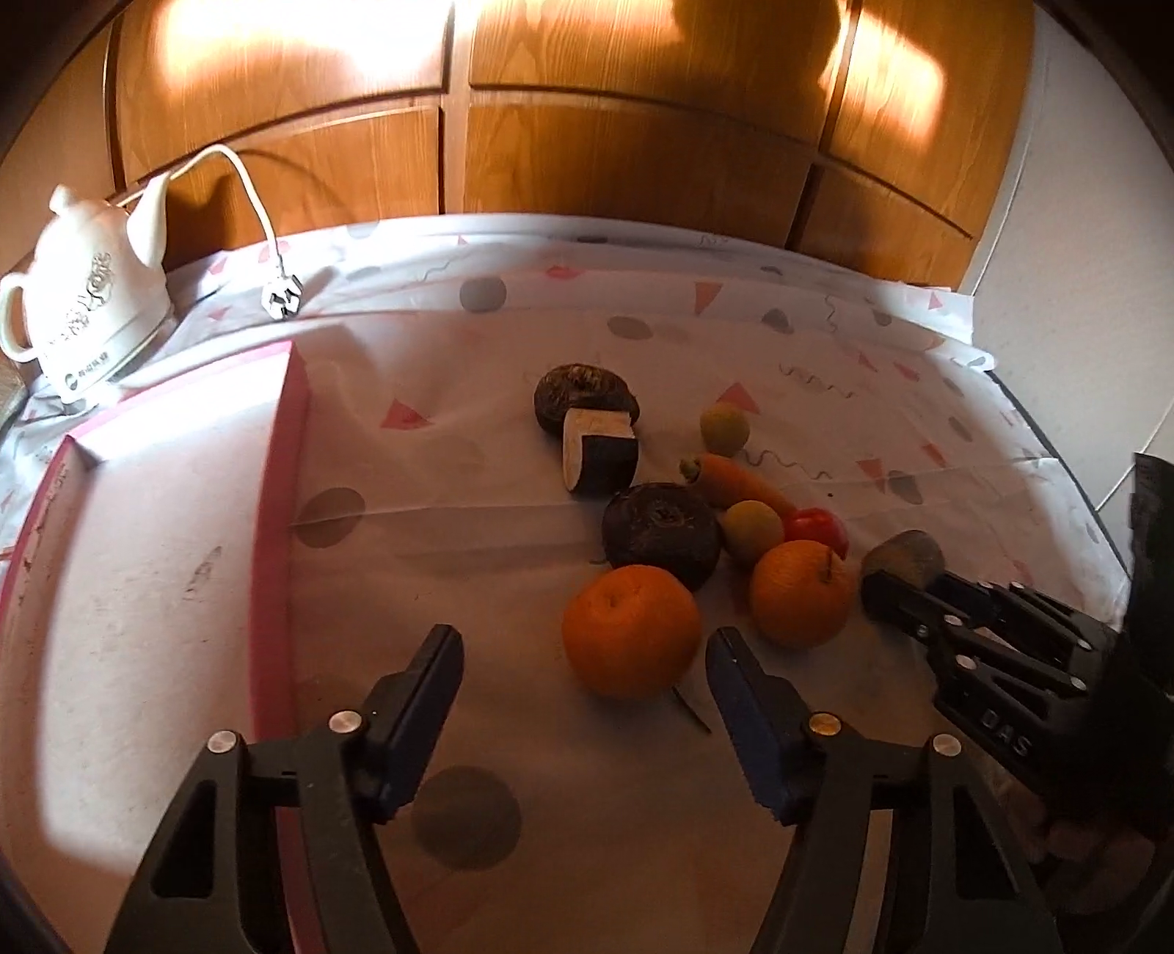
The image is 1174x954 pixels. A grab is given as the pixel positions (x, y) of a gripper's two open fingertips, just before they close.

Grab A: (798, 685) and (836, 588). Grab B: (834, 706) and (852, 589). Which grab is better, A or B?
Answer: A

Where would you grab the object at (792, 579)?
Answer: [[736, 561], [843, 638]]

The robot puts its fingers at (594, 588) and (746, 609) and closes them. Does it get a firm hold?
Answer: No

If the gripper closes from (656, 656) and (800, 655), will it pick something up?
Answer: No

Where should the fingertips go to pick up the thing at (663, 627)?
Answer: [[536, 598], [710, 694]]

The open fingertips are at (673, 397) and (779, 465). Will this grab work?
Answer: Yes

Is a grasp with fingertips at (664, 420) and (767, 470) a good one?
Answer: No

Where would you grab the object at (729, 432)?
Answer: [[673, 409], [770, 457]]

